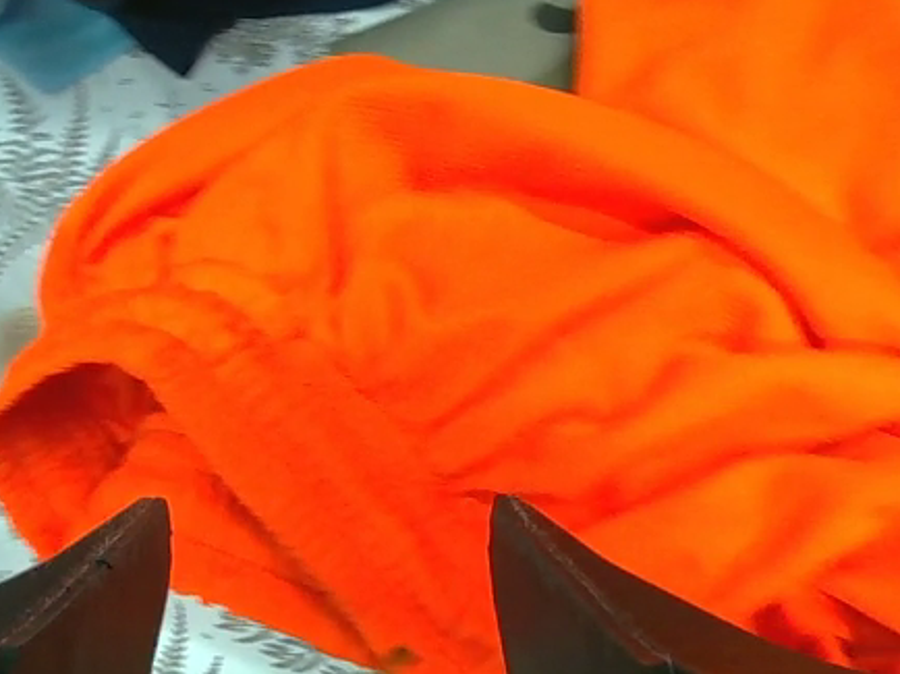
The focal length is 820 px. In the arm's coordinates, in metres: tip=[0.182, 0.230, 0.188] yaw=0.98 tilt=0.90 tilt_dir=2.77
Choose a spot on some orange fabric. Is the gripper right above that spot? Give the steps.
Orange fabric: pixel (679, 305)
Going straight down, the gripper lands at: (402, 485)
Offset right in the image ≈ 0.069 m
Offset up in the image ≈ 0.045 m
Image right, in the arm's axes = (cos(yaw), sin(yaw)) = (cos(0.98), sin(0.98)) = (0.557, 0.830)
Image up, in the arm's axes = (-sin(yaw), cos(yaw)) = (-0.830, 0.557)
Move = offset right × image right + offset up × image up = 0.069 × (0.557, 0.830) + 0.045 × (-0.830, 0.557) = (0.001, 0.082) m
Target = tip + move = (0.182, 0.230) + (0.001, 0.082) = (0.183, 0.312) m
Distance to move = √(0.001² + 0.082²) = 0.082 m
Lined up (within 0.02 m)? 0.082 ≥ 0.02, so no
